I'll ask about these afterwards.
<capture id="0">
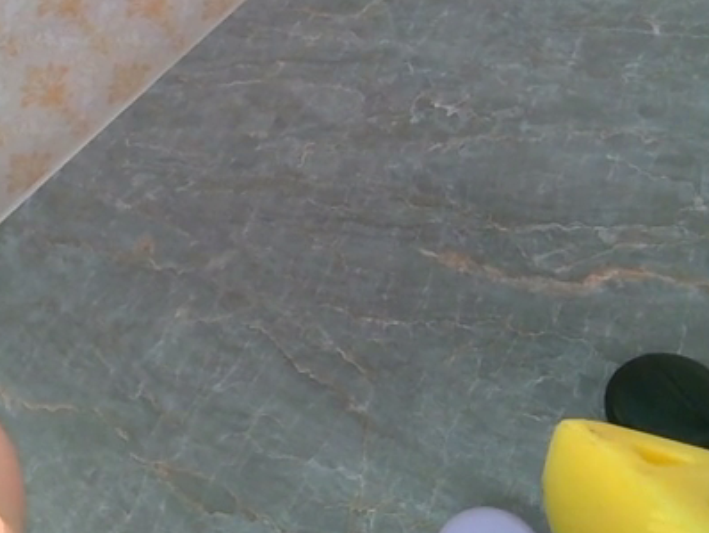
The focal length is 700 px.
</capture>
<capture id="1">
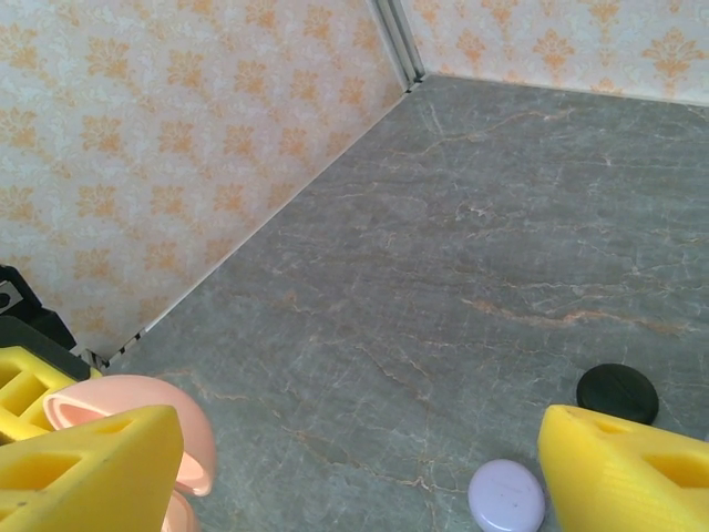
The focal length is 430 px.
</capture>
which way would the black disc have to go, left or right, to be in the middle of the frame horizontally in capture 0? Left.
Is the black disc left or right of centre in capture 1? Right.
